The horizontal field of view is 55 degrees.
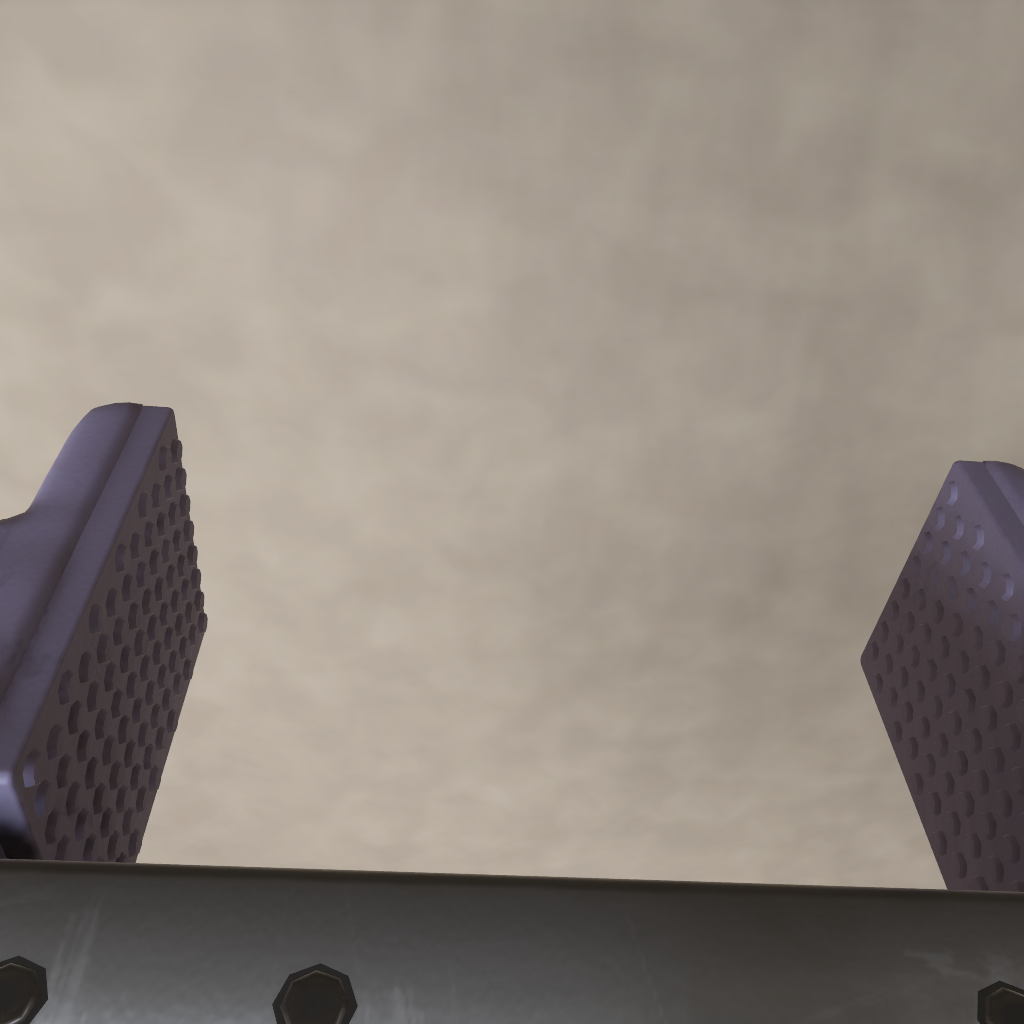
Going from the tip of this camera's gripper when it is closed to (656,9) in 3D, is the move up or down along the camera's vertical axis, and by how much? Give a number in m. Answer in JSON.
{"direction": "up", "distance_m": 0.206}

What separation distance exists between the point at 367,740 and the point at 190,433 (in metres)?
0.276

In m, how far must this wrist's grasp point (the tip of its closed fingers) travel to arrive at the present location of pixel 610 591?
0.478

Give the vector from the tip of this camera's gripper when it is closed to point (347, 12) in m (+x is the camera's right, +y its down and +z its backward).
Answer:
(-0.072, -0.204, -0.261)

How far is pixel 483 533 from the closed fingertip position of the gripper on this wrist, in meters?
0.441

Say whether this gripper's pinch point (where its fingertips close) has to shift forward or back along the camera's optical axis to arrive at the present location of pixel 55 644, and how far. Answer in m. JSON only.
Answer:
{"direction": "back", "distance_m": 0.045}

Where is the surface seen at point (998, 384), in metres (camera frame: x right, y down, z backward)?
(0.253, -0.066, -0.511)

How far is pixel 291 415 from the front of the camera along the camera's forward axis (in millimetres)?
516

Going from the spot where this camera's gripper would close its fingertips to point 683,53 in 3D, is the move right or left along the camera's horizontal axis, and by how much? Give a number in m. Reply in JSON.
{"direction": "right", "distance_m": 0.065}

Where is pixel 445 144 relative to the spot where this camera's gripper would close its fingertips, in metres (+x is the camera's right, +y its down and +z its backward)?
(-0.035, -0.164, -0.295)

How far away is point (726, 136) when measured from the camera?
0.426 m

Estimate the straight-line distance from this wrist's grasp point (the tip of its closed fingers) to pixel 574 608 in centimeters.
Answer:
48.6

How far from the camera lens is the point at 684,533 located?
1.883 feet

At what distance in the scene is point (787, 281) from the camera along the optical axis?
471 mm

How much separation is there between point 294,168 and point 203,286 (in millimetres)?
76

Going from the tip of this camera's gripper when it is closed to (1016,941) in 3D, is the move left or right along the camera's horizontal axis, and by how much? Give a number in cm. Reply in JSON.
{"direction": "right", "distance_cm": 2.8}

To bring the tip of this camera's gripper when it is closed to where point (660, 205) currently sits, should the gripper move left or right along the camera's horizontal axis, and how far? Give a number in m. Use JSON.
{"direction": "right", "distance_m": 0.061}

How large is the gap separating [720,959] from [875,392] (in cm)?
49.2

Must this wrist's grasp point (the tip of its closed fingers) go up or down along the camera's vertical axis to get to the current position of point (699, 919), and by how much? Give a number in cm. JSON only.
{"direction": "down", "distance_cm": 2.2}

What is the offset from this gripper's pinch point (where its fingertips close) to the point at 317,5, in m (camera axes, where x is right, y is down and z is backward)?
(-0.083, -0.206, -0.259)
